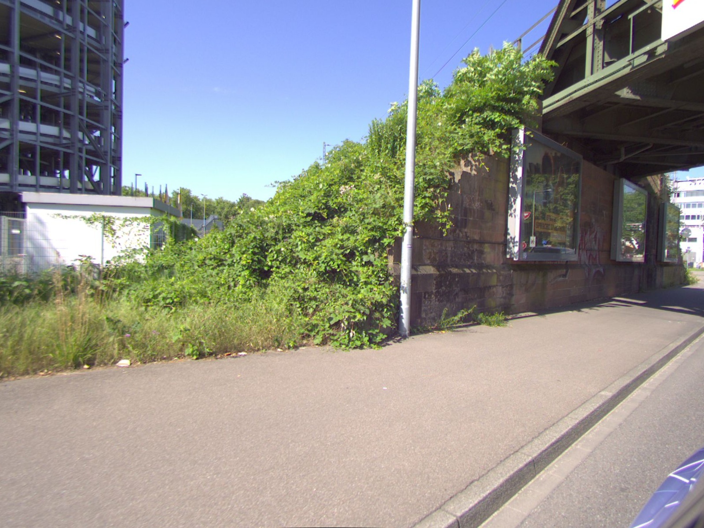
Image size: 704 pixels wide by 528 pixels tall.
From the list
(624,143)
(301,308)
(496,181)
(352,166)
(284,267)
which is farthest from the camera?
(624,143)

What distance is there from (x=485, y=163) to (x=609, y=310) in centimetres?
559

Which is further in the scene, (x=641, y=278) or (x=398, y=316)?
(x=641, y=278)

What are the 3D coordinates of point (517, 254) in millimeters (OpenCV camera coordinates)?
(3563, -190, 9583)

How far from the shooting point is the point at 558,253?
11.1 meters

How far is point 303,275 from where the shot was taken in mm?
7565

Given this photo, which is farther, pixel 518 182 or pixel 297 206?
pixel 518 182

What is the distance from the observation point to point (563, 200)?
11292 mm

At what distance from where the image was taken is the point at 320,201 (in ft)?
28.2

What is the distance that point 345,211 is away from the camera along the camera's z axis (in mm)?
8657

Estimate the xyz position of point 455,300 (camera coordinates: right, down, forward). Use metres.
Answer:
(1.89, 0.64, 8.13)

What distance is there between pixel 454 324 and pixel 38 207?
10.7m

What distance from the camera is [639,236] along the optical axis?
677 inches

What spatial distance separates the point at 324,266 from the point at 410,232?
1534 mm

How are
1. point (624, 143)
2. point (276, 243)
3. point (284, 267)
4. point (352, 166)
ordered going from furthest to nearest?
1. point (624, 143)
2. point (352, 166)
3. point (276, 243)
4. point (284, 267)

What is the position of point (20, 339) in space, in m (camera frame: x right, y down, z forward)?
(-3.32, 0.73, 4.23)

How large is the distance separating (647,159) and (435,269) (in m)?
14.4

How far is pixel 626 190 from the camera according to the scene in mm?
15471

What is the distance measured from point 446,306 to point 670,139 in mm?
11136

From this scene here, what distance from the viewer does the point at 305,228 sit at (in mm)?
8123

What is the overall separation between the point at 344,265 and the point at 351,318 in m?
1.06

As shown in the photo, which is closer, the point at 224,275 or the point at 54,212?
the point at 224,275

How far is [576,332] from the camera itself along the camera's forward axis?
7846mm
